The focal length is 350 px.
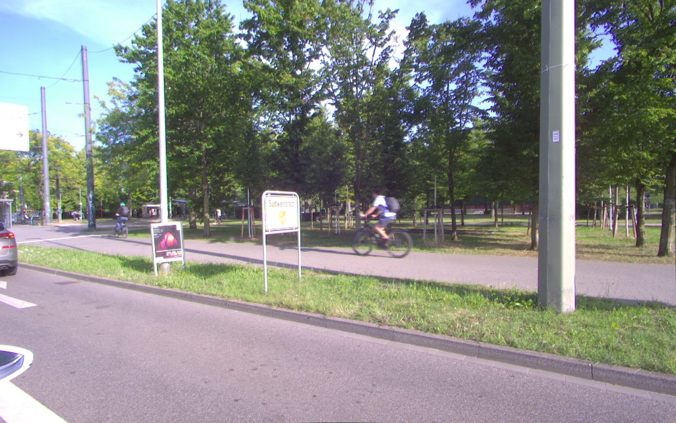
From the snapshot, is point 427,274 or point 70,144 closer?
point 427,274

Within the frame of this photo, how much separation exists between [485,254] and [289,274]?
18.5 ft

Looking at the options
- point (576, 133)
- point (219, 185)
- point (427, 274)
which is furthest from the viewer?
point (219, 185)

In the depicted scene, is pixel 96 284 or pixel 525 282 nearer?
pixel 525 282

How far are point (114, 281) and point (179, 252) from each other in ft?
4.84

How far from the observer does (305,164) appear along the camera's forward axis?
14.1m

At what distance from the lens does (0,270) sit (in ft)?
29.0

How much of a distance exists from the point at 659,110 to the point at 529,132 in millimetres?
3256

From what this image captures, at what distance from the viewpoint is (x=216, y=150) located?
18.3 m

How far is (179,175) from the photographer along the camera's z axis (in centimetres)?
1740

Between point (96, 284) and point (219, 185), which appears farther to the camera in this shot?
point (219, 185)

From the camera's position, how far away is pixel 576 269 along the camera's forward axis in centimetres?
456

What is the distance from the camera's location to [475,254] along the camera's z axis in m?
9.80

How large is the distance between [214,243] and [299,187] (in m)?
4.11

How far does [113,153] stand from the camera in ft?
76.9

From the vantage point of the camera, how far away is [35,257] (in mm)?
11722

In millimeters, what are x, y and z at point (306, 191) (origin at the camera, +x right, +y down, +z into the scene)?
(-1419, -1118, 15108)

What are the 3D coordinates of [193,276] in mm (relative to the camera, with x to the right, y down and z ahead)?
(-3230, 1255, 7673)

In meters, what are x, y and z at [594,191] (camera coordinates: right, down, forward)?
(7.78, -0.77, 10.50)

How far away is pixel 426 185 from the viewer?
27872 millimetres

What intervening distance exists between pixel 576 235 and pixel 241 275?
605 centimetres

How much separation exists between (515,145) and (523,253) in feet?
9.78

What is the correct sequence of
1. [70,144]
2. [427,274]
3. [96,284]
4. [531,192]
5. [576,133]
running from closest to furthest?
[576,133] < [427,274] < [96,284] < [531,192] < [70,144]
